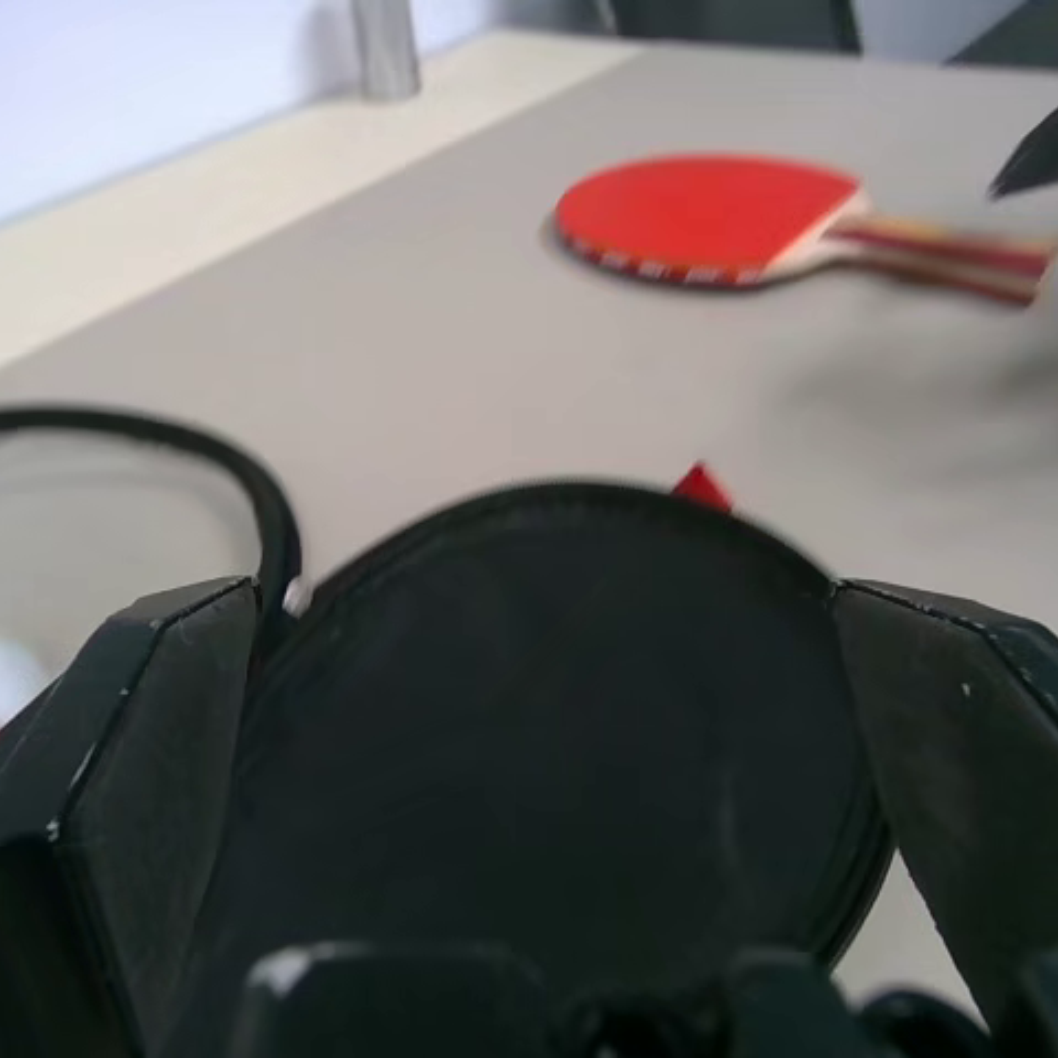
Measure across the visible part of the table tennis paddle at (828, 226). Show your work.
Actual size: about 24.7 cm
Endpoints: (556, 211), (1045, 238)
Size in pixels = sqrt((1045 - 556)^2 + (238 - 211)^2) = 490 px
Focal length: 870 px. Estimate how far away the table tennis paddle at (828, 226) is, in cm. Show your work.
Depth = focal length * actual size / size in pixels = 870 * 24.7 / 490 = 43.9 cm
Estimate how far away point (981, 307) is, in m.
0.387
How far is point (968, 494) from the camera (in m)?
0.299
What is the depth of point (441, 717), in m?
0.245
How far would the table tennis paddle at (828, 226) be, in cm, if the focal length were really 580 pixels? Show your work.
Depth = focal length * actual size / size in pixels = 580 * 24.7 / 490 = 29.2 cm
